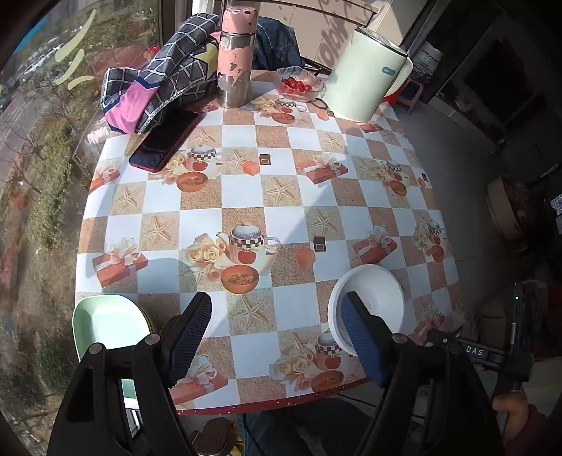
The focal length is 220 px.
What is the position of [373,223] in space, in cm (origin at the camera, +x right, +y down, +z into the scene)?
(18.0, -2.9, 37.2)

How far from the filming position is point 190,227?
303 millimetres

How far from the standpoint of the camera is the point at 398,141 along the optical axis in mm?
487

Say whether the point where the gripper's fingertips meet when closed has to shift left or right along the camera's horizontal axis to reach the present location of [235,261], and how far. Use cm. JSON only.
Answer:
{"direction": "left", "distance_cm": 5.6}

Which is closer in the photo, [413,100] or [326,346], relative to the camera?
[326,346]

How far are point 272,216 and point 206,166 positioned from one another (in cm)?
14.3

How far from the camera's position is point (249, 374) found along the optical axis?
0.25 metres

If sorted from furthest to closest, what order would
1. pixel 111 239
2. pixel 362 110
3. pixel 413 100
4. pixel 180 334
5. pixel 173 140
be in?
pixel 413 100 → pixel 362 110 → pixel 173 140 → pixel 111 239 → pixel 180 334

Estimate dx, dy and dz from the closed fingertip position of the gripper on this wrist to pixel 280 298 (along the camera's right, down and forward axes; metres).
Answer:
(0.006, 0.049, 0.167)

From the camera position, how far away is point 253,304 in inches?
11.32

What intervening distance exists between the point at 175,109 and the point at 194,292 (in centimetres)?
36.7

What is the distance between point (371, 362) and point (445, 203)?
1.81 metres

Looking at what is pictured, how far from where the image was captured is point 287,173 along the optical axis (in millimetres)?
367

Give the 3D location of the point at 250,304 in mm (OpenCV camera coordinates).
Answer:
(-35, 90, 286)

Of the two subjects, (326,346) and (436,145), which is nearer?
(326,346)

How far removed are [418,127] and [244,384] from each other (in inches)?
93.06

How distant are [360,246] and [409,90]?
212.0 centimetres

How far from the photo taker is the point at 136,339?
8.80 inches

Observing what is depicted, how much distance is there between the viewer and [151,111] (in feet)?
0.92

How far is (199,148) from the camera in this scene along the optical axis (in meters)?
0.35

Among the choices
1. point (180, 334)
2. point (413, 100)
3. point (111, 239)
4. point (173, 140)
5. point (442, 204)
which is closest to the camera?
point (180, 334)

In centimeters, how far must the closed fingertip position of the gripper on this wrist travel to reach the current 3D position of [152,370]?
8.7

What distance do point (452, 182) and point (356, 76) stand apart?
1.78 m

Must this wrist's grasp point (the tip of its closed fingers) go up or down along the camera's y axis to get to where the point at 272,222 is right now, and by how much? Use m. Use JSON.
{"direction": "up", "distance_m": 0.061}

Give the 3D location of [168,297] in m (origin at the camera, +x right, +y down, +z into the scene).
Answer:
(-0.148, 0.081, 0.265)

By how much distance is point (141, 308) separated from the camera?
224mm

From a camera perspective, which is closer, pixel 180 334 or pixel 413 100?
pixel 180 334
